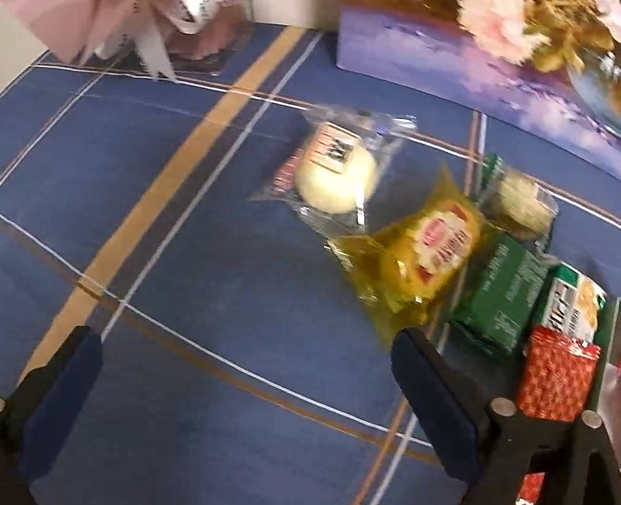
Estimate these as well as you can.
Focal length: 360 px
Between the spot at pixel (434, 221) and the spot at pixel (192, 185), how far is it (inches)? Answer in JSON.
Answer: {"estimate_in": 7.2}
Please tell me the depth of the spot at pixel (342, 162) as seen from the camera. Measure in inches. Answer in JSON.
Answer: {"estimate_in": 8.9}
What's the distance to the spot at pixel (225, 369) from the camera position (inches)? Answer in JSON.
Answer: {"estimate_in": 8.1}
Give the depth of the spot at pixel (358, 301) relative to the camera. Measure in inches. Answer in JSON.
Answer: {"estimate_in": 9.0}
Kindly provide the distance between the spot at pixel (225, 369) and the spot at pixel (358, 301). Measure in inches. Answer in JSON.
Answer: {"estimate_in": 3.6}
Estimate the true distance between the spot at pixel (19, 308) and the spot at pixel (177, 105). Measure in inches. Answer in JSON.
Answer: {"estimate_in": 9.5}
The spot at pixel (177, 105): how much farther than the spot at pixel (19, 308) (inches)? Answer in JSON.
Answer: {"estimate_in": 4.2}
